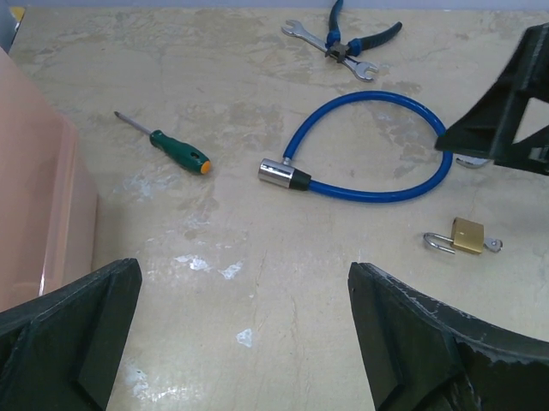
Q: Which object, point 18,324 or point 159,313, has more distance to the camera?
A: point 159,313
Q: i need the depth for point 271,263
(in millimetres)
A: 399
Q: How much distance separates the camera from point 539,61? (in millimetres)
A: 276
Q: Point 18,324 is how far from point 410,385? (in millimetres)
A: 92
Q: If I'm looking through this camera, how far away is point 143,135? (in millimetres)
A: 469
Q: In this image, is point 410,385 over 60 millimetres away from the camera?
A: yep
Q: how far away is point 449,328 from the camera in this shot
(in millimetres)
A: 82
